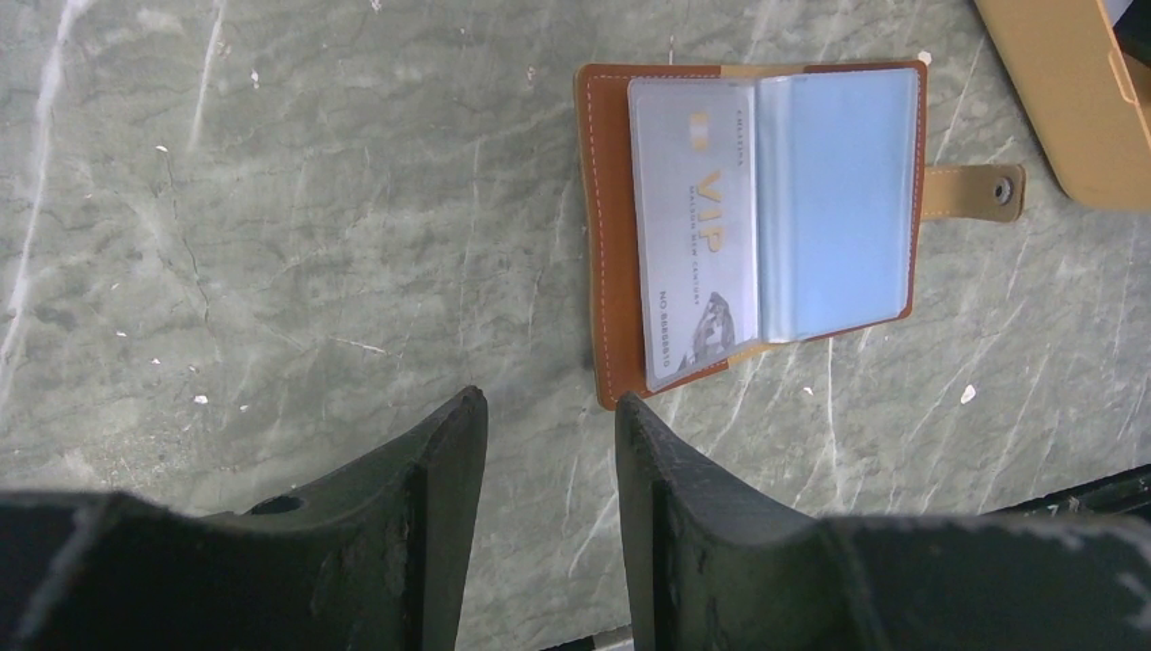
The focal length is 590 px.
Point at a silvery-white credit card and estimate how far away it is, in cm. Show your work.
Pixel: (692, 125)
Edges: (690, 80), (707, 365)
Size in pixels = √((707 − 690)² + (365 − 80)²) = 286 px
Actual size ≈ 9.3 cm
Depth = focal length × actual size ÷ size in pixels = 590 × 9.3 ÷ 286 = 19.2 cm
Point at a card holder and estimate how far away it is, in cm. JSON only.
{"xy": [976, 190], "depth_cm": 22.6}
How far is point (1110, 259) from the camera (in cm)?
30.7
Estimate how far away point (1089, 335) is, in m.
0.314
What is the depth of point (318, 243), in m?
0.167
